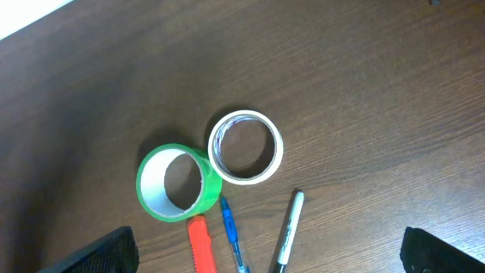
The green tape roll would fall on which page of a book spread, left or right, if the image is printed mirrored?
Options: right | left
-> right
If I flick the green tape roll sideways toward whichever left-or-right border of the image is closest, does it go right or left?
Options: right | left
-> left
